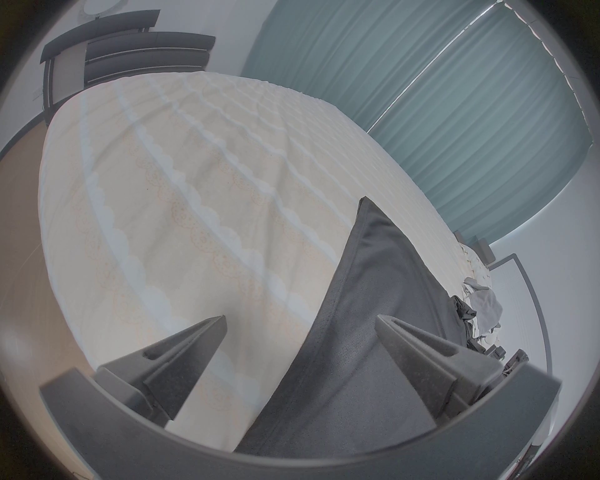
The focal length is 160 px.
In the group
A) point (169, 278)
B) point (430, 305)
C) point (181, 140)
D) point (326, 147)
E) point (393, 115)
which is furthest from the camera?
point (393, 115)

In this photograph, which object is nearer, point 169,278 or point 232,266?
point 169,278

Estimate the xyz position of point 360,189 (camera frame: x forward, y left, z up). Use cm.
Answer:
(33.2, -13.2, 10.9)

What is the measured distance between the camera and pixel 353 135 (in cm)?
64.9

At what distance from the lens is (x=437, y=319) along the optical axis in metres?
0.251

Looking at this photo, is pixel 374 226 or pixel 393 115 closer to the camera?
pixel 374 226

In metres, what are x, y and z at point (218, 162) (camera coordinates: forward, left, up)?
(0.169, 0.096, 0.092)

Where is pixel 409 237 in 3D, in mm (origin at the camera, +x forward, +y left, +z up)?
(359, -275, 7)

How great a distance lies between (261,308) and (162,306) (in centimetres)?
7.3

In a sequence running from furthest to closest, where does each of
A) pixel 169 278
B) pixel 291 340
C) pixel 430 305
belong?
pixel 430 305 → pixel 291 340 → pixel 169 278

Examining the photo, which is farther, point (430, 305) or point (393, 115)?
point (393, 115)

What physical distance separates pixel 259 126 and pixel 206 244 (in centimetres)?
25.9

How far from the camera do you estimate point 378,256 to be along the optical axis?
232mm

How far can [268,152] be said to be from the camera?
22.7cm

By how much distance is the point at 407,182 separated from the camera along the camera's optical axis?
769 millimetres

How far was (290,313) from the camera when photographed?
0.131 m

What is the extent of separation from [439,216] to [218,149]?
1350mm

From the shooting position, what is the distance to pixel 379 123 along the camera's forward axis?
1151mm

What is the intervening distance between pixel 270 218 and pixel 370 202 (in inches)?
8.45

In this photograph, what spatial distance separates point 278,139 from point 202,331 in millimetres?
298

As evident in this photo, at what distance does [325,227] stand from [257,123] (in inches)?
9.53

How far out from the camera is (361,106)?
3.717ft

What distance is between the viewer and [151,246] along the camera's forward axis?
0.098m
